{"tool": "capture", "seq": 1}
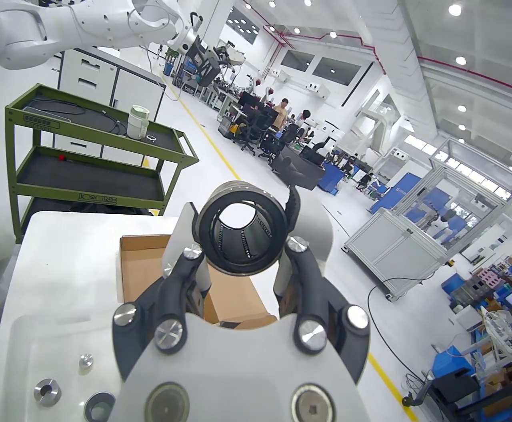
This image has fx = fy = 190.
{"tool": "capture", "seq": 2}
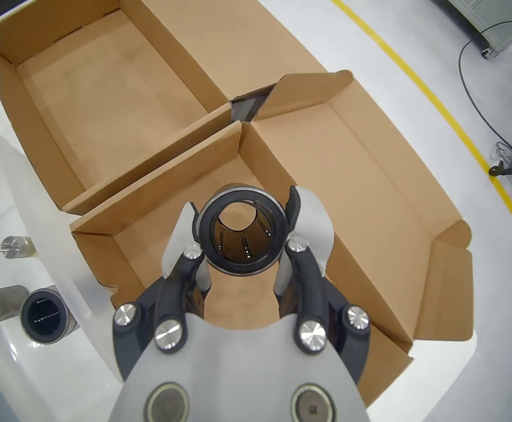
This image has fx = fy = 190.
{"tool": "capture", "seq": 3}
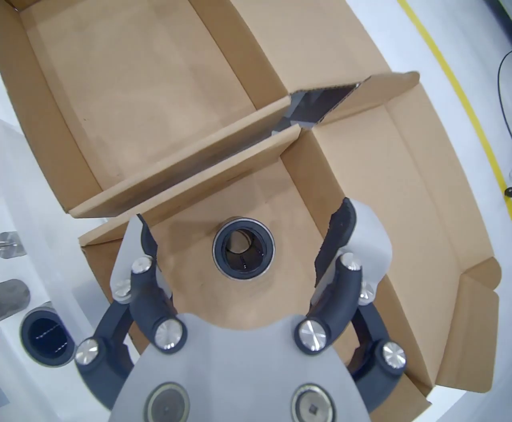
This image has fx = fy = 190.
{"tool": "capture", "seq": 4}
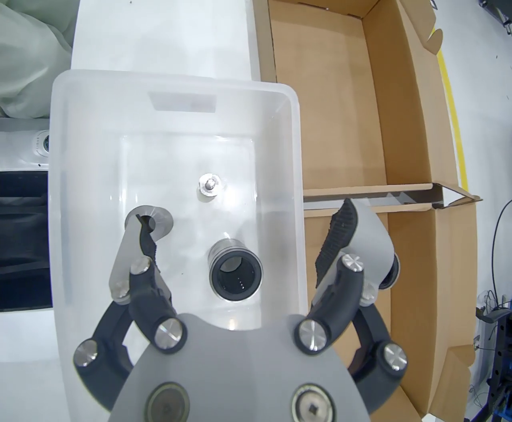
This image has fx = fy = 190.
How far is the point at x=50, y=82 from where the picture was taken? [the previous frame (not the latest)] 21cm
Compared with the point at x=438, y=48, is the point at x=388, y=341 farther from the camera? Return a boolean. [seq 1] false
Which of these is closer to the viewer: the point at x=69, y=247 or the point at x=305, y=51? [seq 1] the point at x=69, y=247
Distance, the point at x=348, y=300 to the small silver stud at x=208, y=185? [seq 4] 16cm
